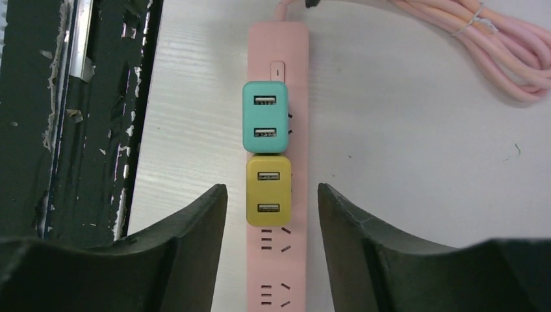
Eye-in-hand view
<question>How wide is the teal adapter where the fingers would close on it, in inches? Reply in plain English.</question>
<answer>Approximately 1.0 inches.</answer>
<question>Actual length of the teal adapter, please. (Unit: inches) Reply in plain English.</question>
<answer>Best guess, 1.6 inches.</answer>
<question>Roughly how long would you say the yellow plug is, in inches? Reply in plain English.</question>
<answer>That's around 1.6 inches.</answer>
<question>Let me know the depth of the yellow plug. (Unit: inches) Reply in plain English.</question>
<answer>It's about 6.2 inches away.</answer>
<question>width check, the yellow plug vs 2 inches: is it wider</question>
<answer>nope</answer>
